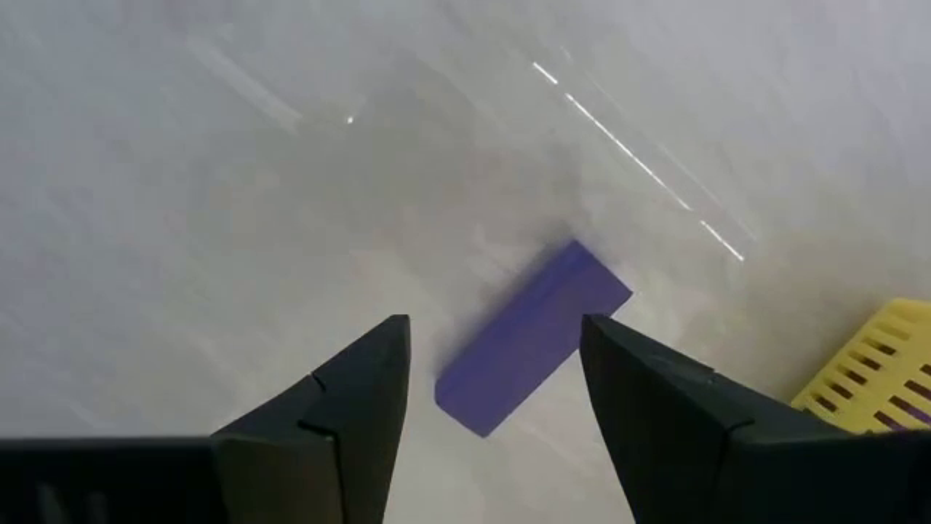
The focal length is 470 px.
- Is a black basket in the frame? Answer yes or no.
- No
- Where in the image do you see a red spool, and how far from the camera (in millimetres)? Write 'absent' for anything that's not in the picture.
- absent
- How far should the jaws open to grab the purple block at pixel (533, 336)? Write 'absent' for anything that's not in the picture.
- 30mm
